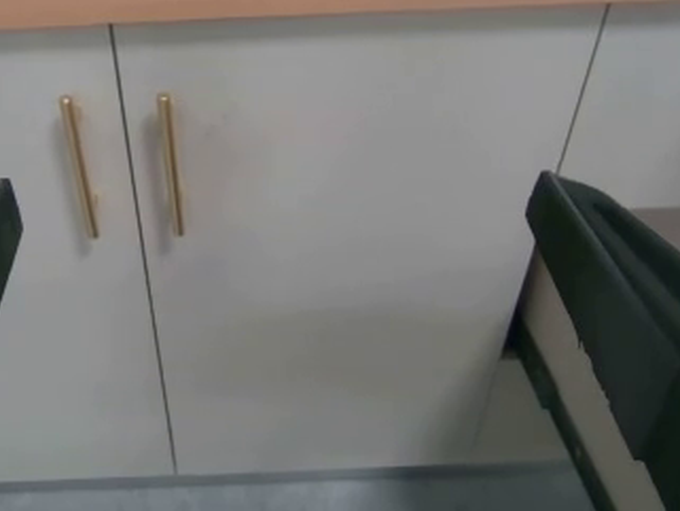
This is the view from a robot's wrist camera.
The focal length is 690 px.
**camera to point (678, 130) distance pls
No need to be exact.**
0.71 m

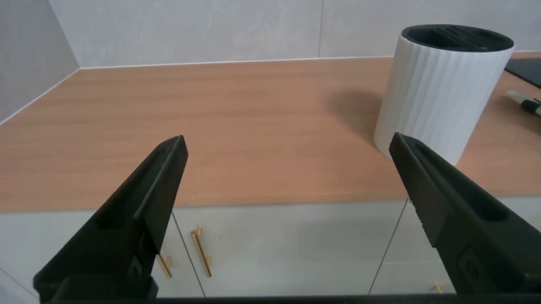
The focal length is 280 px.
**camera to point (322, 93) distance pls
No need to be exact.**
0.71 m

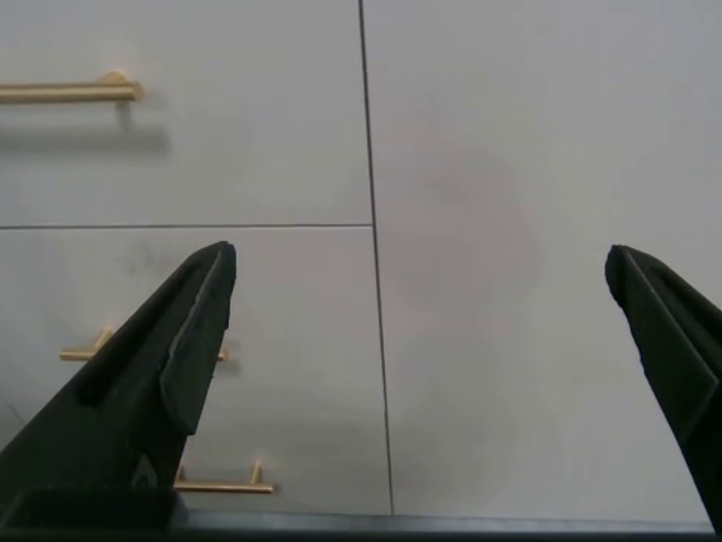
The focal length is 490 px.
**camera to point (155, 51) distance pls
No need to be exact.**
0.29 m

